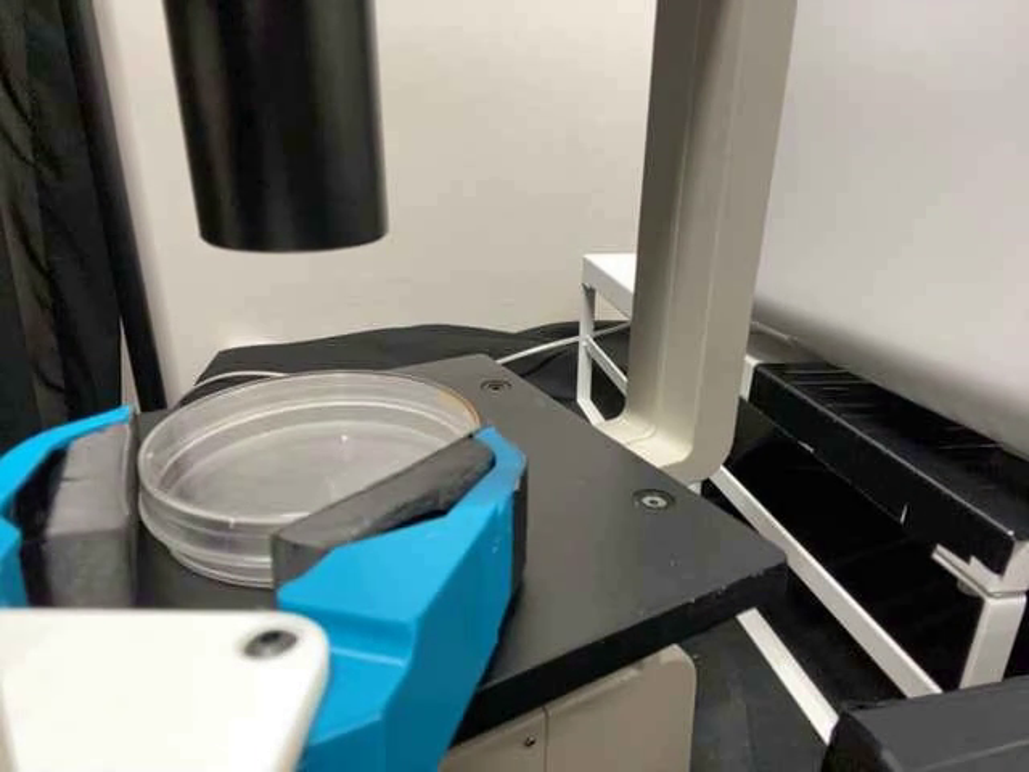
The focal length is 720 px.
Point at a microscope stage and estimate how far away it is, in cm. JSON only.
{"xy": [611, 539], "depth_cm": 19.8}
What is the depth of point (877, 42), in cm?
28.1
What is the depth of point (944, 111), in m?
0.26
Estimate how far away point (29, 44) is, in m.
0.67
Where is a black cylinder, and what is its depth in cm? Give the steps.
Pixel: (282, 131)
Edges: (183, 129), (380, 117)
Size in pixels = √((380 - 183)² + (129 - 117)²) = 197 px
Real size ≈ 4.3 cm
Distance = focal length · real size / size in pixels = 720 · 4.3 / 197 = 15.7 cm
